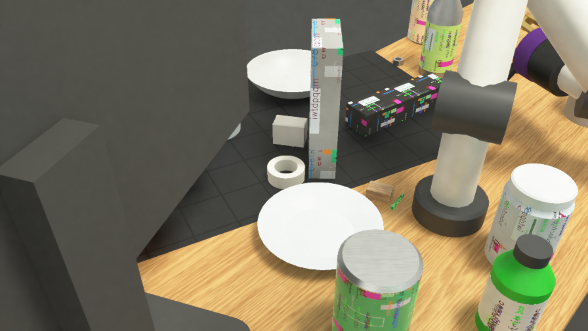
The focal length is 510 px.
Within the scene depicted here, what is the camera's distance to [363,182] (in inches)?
27.45

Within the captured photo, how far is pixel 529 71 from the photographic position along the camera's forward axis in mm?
717

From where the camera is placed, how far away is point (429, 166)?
72.6 cm

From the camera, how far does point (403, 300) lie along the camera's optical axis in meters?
0.426

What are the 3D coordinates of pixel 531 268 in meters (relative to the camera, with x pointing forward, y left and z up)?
(0.443, -0.206, -0.089)

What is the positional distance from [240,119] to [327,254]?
182 millimetres

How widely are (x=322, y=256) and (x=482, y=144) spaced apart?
0.215 meters

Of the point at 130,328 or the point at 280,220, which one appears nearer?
the point at 130,328

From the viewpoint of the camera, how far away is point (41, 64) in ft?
0.907

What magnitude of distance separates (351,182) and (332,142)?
2.64 inches

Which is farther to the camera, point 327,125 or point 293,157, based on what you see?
point 293,157

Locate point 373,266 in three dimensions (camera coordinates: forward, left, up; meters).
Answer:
(0.431, -0.067, -0.086)

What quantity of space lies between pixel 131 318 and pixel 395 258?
0.716ft

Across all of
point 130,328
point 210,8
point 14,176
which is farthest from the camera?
point 210,8

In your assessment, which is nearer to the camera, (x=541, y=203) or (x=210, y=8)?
(x=210, y=8)

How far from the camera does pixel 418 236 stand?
2.019 feet

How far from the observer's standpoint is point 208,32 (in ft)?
1.503

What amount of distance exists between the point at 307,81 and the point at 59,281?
0.680 meters

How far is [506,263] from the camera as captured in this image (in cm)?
46.0

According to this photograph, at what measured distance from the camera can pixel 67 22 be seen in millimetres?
289

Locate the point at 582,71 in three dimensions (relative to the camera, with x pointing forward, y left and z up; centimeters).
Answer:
(59.2, -33.4, 10.8)

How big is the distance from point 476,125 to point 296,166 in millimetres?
258

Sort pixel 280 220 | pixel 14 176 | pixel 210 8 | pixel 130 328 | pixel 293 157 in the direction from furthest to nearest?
pixel 293 157 > pixel 280 220 > pixel 210 8 > pixel 130 328 > pixel 14 176
